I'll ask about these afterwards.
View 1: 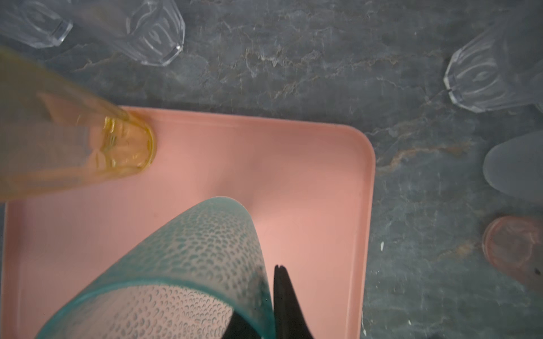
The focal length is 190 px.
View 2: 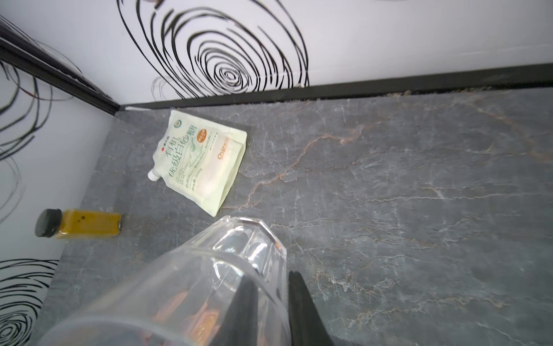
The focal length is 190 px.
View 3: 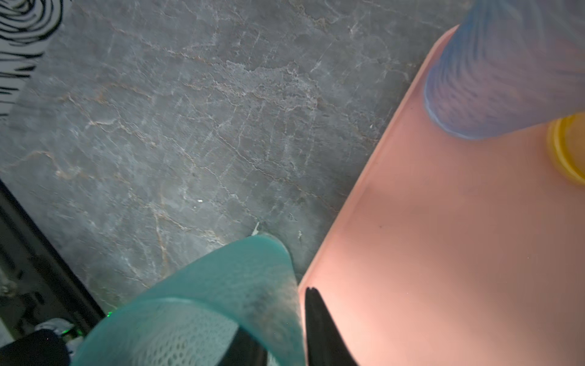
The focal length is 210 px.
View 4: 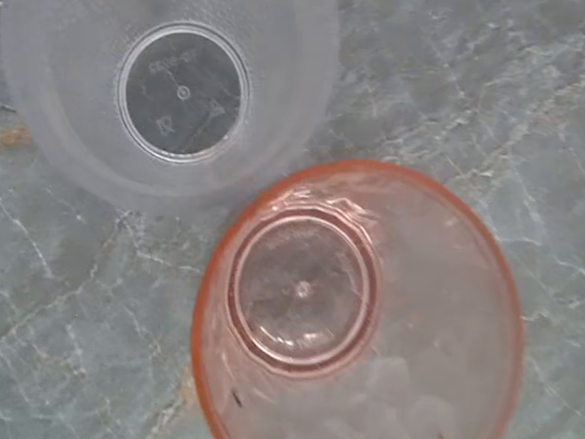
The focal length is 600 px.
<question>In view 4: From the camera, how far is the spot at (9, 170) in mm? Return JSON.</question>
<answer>{"value_mm": 194}</answer>
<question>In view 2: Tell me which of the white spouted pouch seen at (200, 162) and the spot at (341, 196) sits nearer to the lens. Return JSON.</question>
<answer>{"value": "spot at (341, 196)"}</answer>
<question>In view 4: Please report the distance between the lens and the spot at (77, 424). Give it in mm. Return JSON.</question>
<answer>{"value_mm": 201}</answer>
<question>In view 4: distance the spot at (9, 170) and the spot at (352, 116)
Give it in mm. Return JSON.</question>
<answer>{"value_mm": 120}</answer>
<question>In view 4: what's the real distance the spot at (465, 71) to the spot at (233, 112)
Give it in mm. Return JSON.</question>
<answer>{"value_mm": 86}</answer>
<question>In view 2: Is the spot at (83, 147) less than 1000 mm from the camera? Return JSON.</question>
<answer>{"value": true}</answer>
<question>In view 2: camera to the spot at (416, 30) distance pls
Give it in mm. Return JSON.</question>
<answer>{"value_mm": 217}</answer>
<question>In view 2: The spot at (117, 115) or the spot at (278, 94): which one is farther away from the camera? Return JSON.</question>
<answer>{"value": "spot at (117, 115)"}</answer>
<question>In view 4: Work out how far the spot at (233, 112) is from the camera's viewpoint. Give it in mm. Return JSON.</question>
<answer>{"value_mm": 206}</answer>
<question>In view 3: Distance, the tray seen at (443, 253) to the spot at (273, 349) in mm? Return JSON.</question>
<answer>{"value_mm": 147}</answer>
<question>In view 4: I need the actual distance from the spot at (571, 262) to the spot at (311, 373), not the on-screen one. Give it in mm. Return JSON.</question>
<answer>{"value_mm": 102}</answer>
